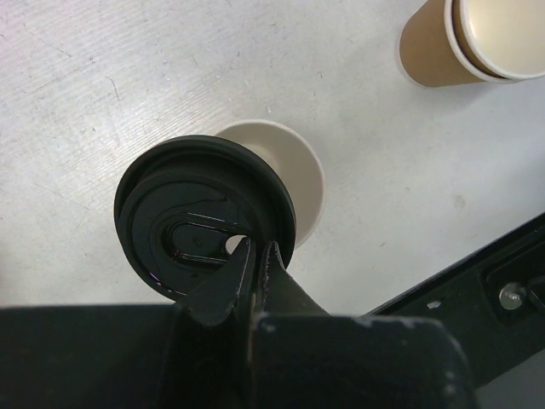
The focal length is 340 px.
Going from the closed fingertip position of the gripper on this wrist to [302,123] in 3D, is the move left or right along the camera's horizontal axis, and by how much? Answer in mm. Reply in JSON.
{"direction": "right", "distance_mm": 33}

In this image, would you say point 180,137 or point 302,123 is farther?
point 302,123

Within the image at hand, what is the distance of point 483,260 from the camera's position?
33.7 centimetres

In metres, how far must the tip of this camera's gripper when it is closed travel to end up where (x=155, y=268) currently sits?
0.050

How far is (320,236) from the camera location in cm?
31.1

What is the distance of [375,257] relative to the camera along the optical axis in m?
0.322

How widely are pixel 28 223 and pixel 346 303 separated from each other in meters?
0.292

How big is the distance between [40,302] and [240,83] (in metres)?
0.257

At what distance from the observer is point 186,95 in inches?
10.84

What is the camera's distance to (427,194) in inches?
12.48

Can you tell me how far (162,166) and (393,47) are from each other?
0.247m

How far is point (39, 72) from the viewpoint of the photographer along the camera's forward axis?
259 mm

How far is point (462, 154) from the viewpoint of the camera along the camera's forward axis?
31.4cm

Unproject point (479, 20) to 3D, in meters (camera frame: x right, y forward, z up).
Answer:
(0.119, 0.189, 0.107)

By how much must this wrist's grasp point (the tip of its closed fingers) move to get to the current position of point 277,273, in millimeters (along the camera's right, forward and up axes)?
(7, -48, -3)

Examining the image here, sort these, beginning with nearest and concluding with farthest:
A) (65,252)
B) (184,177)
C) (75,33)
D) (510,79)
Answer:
(184,177), (510,79), (75,33), (65,252)

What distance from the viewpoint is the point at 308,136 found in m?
0.294

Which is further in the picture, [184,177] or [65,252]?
[65,252]

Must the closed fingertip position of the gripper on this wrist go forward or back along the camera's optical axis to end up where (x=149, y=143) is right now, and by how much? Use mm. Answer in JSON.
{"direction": "forward", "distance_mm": 129}

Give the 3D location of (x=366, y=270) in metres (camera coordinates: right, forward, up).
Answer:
(0.092, 0.323, -0.060)

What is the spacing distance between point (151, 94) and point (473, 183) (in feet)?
1.005

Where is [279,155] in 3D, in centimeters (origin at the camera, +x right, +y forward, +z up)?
(0.7, 26.4, 4.2)

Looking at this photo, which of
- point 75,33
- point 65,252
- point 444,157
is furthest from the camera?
point 444,157

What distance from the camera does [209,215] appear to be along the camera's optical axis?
0.467 feet

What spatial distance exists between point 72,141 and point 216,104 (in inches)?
4.76

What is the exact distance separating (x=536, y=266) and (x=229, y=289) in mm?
379

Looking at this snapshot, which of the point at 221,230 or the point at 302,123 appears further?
the point at 302,123
